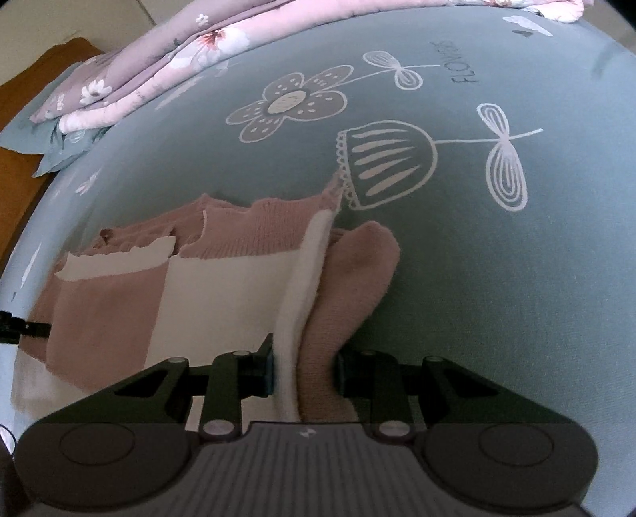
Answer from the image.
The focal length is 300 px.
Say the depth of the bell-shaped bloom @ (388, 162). 0.21 m.
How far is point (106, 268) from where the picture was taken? 0.24 m.
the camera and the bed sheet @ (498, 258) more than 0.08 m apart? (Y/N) Y.
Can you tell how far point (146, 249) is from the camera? 0.22 m.
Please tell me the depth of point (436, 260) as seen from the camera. 0.16 m.
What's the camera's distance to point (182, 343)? 0.15 m.
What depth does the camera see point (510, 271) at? 0.14 m.
